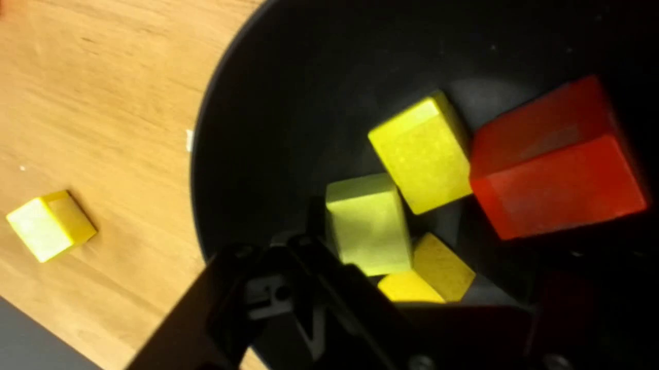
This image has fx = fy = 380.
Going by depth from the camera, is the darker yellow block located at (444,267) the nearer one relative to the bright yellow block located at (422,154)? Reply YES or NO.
NO
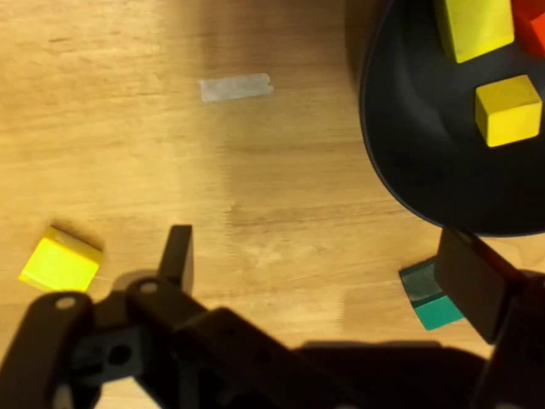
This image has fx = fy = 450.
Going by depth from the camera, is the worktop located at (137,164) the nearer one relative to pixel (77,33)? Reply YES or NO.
NO
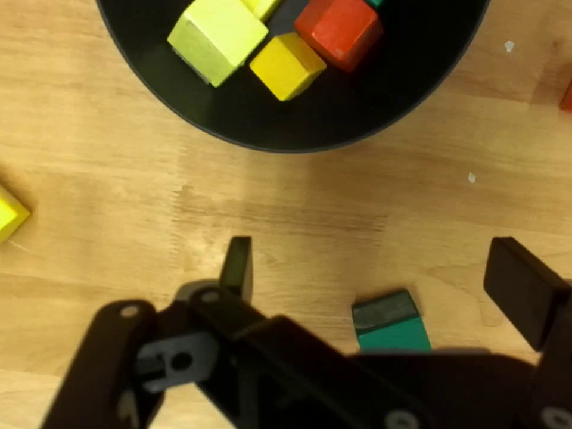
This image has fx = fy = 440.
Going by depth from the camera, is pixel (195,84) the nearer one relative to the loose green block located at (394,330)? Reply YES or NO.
YES
